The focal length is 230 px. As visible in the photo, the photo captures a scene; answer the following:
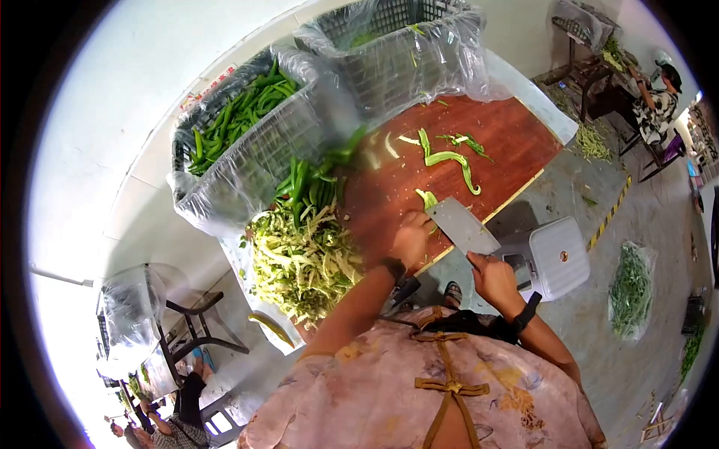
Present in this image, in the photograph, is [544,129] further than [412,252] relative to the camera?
Yes

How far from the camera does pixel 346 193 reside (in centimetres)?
59.0

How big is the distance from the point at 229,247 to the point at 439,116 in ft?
2.505

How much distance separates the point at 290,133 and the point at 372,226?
0.301 metres

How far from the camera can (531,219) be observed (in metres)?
1.214

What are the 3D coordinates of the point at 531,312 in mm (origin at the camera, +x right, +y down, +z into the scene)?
(275, 136, 338)

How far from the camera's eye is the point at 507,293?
14.12 inches

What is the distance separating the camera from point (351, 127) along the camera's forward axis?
0.598 m

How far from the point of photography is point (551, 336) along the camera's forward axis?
0.960 ft

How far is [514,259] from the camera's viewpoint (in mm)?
1207

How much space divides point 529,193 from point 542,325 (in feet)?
3.951

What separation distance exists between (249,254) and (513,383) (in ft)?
2.279

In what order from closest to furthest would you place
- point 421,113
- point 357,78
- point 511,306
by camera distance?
point 511,306 < point 357,78 < point 421,113

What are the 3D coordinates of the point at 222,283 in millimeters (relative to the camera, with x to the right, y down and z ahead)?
(-1135, 328, 1358)

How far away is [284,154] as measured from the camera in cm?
51.5

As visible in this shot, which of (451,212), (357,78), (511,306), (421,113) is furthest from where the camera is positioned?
(421,113)

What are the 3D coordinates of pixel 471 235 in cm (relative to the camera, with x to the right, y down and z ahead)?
(20.5, -0.4, 49.0)

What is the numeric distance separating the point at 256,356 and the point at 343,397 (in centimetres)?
149.1

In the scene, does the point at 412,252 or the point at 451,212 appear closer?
the point at 412,252

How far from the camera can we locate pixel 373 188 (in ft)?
1.911

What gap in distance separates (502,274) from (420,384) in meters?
0.264

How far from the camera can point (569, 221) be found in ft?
2.420
